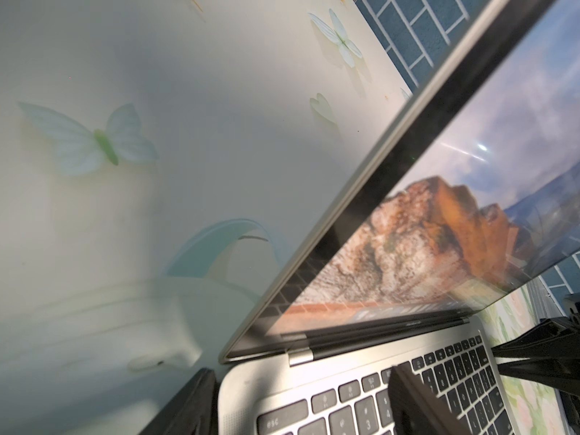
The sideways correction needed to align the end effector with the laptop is 4.2cm right.
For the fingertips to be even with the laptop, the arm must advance 3.7cm.
